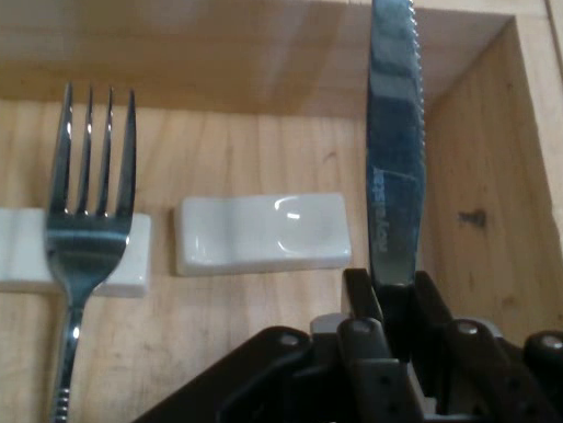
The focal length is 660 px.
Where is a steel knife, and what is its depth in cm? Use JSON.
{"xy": [394, 124], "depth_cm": 17.0}
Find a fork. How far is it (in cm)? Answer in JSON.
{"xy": [85, 255], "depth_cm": 25.8}
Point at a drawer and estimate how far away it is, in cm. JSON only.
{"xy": [245, 3], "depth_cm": 24.7}
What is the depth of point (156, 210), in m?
0.294
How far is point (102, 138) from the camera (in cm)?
28.4
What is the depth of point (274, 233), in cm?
28.3
